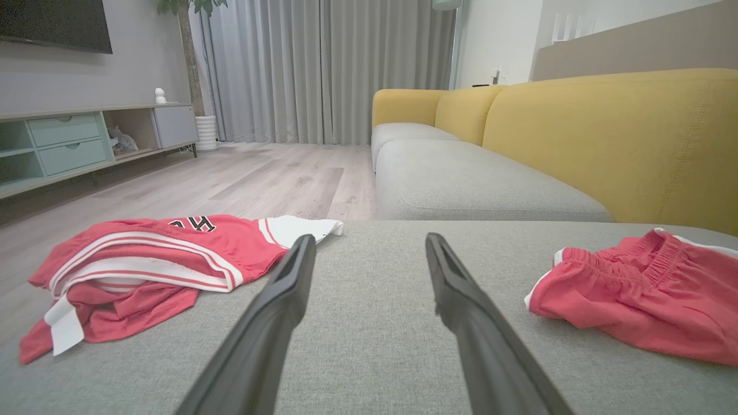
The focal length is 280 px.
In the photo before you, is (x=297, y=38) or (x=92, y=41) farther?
(x=297, y=38)

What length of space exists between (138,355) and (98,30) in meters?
2.75

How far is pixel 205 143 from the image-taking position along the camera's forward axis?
114.88 inches

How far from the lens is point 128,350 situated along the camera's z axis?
22.4 centimetres

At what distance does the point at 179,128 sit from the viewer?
2.38 metres

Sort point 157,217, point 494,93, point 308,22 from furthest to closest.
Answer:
point 308,22 → point 494,93 → point 157,217

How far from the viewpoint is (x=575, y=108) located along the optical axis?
2.953 ft

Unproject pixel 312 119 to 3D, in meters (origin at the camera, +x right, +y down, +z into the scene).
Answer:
(-0.718, -1.287, 3.567)

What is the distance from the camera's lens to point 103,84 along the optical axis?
2002 millimetres

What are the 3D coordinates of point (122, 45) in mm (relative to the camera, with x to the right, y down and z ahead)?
(-1965, -1400, 2135)

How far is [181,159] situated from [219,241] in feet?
9.20

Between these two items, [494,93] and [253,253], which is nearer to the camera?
[253,253]

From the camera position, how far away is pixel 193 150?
2.70m

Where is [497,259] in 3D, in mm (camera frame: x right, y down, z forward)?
(159, 48, 348)

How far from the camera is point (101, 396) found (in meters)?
0.19

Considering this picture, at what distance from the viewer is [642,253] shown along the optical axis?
0.29m

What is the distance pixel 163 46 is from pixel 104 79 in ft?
2.75

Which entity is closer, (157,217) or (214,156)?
(157,217)

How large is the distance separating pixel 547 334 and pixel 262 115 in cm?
388.5

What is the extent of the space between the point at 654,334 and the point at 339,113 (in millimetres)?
3682

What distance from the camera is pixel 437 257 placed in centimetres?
9.4

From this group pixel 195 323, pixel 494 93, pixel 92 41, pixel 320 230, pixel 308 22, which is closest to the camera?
pixel 195 323

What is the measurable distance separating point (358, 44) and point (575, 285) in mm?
3718
